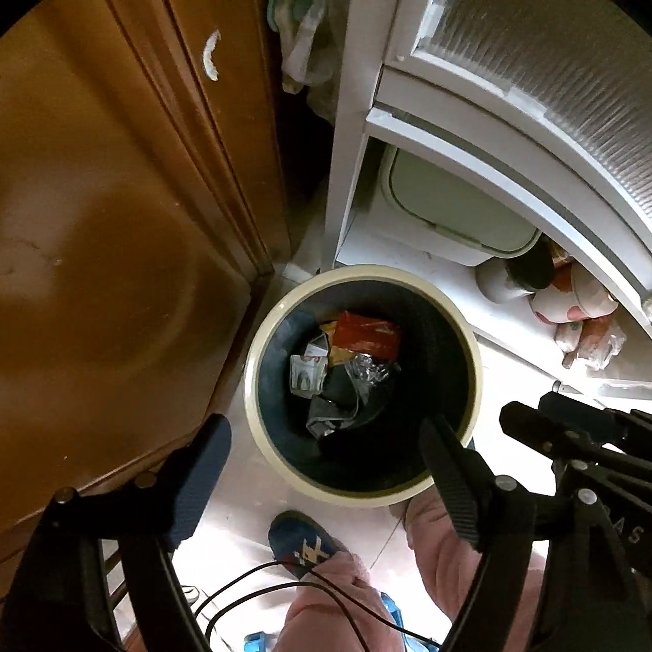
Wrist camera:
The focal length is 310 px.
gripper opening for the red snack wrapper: 1.9 inches
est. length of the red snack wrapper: 3.6 inches
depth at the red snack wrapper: 16.8 inches
